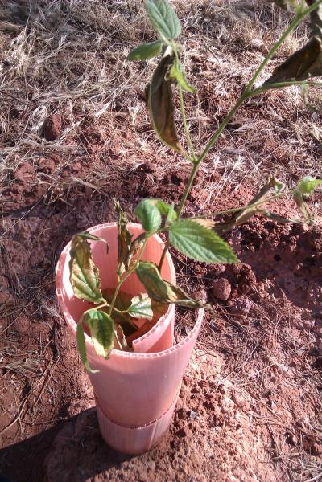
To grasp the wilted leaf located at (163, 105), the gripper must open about 2.0 centimetres.
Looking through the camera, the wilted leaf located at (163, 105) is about 58.7 centimetres away.
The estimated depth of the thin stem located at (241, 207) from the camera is 61.8 centimetres.
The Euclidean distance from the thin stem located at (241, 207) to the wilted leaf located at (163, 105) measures 11.5 centimetres.
